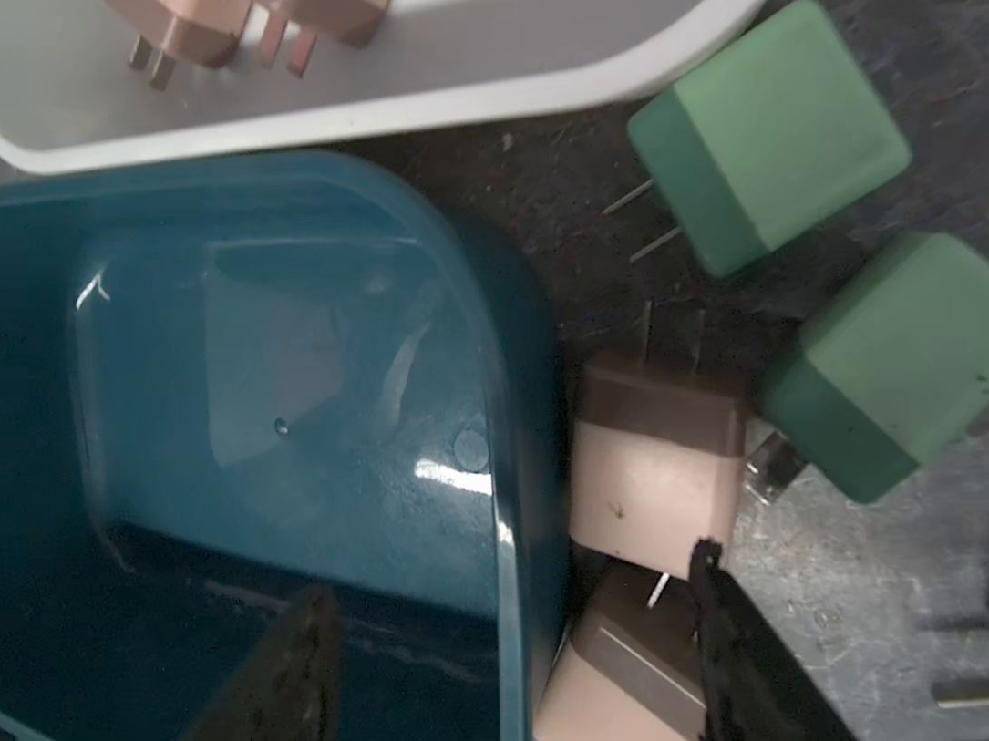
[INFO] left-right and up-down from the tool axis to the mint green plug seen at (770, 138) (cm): right 5.4, then up 5.6
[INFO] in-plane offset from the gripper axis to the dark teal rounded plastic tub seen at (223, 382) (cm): left 11.5, then down 5.1
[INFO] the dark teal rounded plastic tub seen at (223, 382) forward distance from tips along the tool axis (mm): 137
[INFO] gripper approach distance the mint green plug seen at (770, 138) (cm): 6.7
